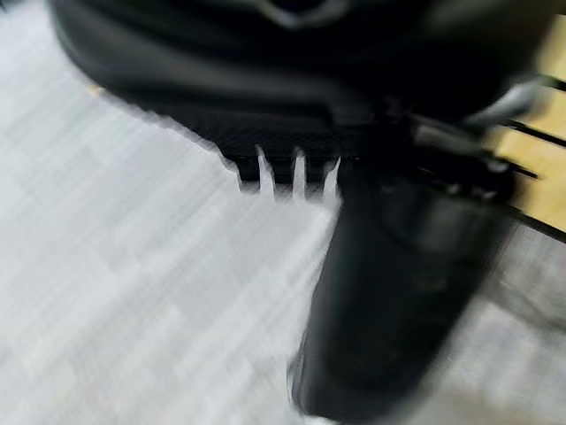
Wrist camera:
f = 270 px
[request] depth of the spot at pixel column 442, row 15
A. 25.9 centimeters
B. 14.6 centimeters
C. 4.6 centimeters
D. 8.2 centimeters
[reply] C.
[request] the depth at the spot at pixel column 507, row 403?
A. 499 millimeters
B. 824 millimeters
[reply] A.
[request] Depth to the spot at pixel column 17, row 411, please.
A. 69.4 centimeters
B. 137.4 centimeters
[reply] A.
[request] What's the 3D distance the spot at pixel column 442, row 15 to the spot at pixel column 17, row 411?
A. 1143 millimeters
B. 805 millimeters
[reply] A.
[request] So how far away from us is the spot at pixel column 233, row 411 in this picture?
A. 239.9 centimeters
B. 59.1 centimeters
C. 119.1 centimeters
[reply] B.
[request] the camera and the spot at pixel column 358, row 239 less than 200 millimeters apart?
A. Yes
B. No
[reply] A.
